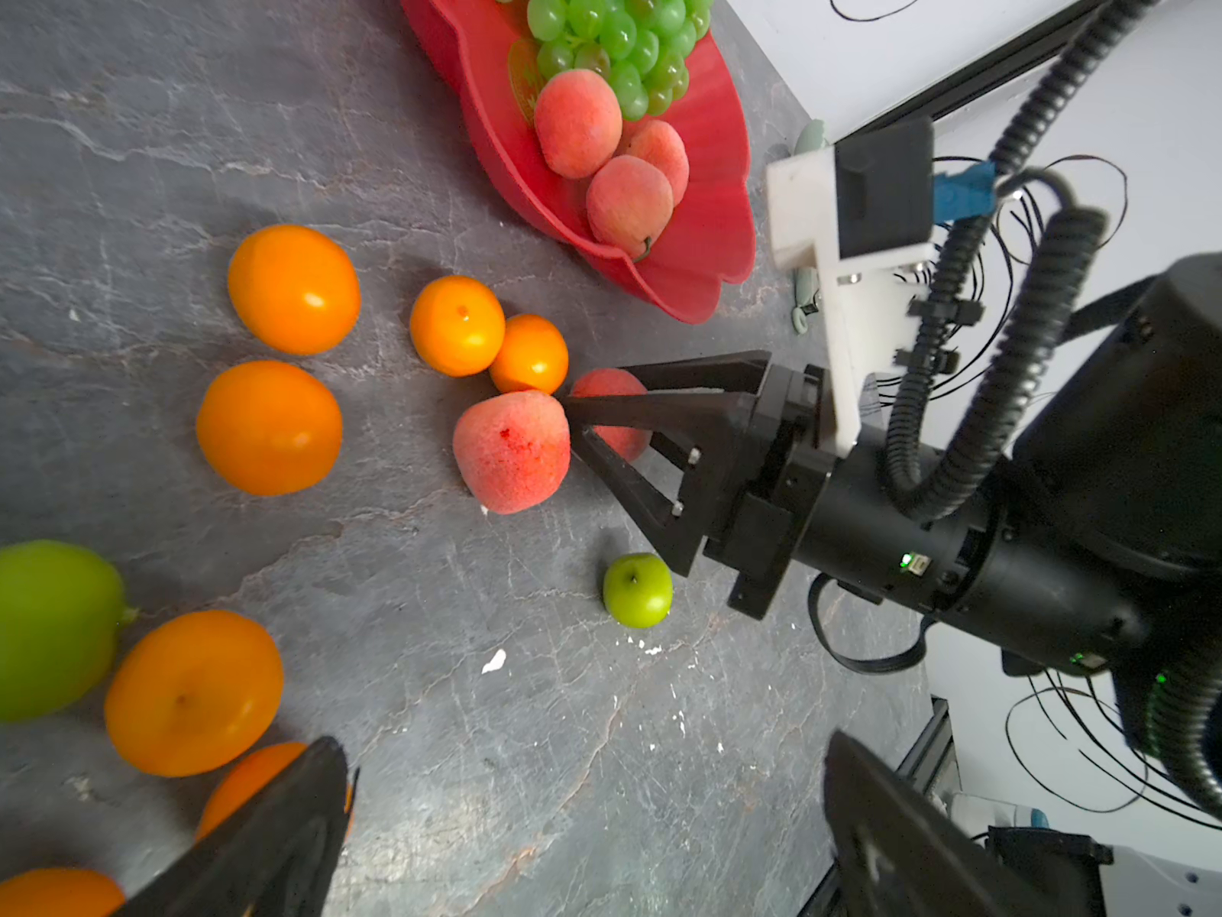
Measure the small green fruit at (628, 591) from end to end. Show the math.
Physical span ≈ 3.1 cm
Opposite edges: (602, 591), (672, 591)
Span in pixels = 672 - 602 = 70 px
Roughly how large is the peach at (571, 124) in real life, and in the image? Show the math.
Physical span ≈ 4.0 cm
Opposite edges: (537, 136), (620, 109)
Span in pixels = √((620 - 537)² + (136 - 109)²) = 87 px
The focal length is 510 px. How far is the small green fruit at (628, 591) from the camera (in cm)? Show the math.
Distance = focal length × physical span / span in pixels = 510 × 3.1 / 70 = 22.6 cm
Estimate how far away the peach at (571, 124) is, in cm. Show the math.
Distance = focal length × physical span / span in pixels = 510 × 4.0 / 87 = 23.4 cm
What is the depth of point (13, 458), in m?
0.113
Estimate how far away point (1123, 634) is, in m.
0.157
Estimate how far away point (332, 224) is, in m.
0.174
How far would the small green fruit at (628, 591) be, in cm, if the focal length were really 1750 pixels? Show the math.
Distance = focal length × physical span / span in pixels = 1750 × 3.1 / 70 = 77.5 cm
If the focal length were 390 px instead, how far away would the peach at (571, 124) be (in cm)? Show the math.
Distance = focal length × physical span / span in pixels = 390 × 4.0 / 87 = 17.9 cm
